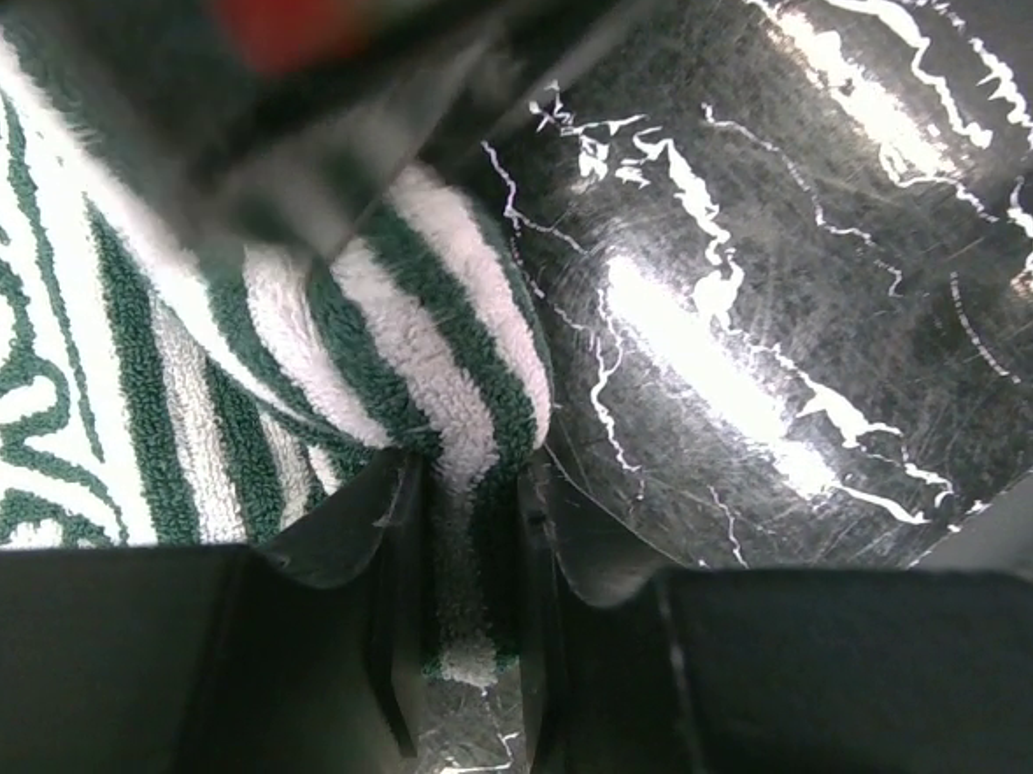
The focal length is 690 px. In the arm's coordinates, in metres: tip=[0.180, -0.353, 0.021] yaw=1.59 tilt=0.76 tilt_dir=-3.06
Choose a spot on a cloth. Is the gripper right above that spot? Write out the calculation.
Cloth: pixel (127, 392)
Going straight down, the gripper lands at: (474, 447)
Offset right in the image: about -0.077 m
Offset up in the image: about 0.010 m
Image right, in the arm's axes = (cos(yaw), sin(yaw)) = (cos(1.59), sin(1.59)) = (-0.019, 1.000)
Image up, in the arm's axes = (-sin(yaw), cos(yaw)) = (-1.000, -0.019)
Move = offset right * image right + offset up * image up = -0.077 * (-0.019, 1.000) + 0.010 * (-1.000, -0.019) = (-0.009, -0.077) m
Goal = tip + move = (0.180, -0.353) + (-0.009, -0.077) = (0.171, -0.430) m
Length of the move = sqrt((-0.009)^2 + (-0.077)^2) = 0.078 m
Lined up (within 0.02 m)? 0.078 >= 0.02, so no
